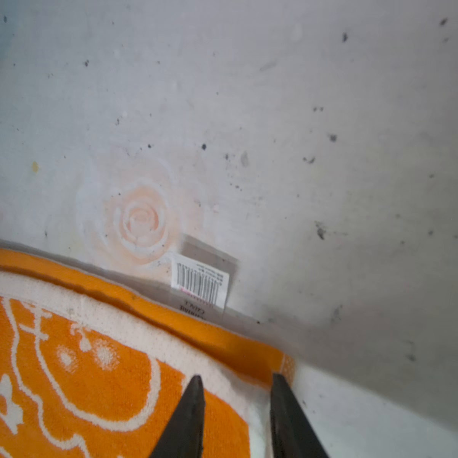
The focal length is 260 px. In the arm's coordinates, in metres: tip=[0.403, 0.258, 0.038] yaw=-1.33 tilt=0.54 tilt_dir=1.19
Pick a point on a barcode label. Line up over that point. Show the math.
Barcode label: pixel (200, 283)
Where the gripper would land: (248, 367)
Error right in the image: about -0.027 m
Error up in the image: about 0.027 m
Image right, in the arm's axes = (cos(yaw), sin(yaw)) = (cos(-1.33), sin(-1.33)) = (0.238, -0.971)
Image up, in the arm's axes = (-sin(yaw), cos(yaw)) = (0.971, 0.238)
Move = error right * image right + error up * image up = -0.027 * (0.238, -0.971) + 0.027 * (0.971, 0.238) = (0.020, 0.033) m
Goal = tip + move = (0.403, 0.258) + (0.020, 0.033) = (0.423, 0.291) m
Distance to move = sqrt(0.020^2 + 0.033^2) = 0.039 m
Lined up to begin with (within 0.02 m)? 0.039 >= 0.02, so no
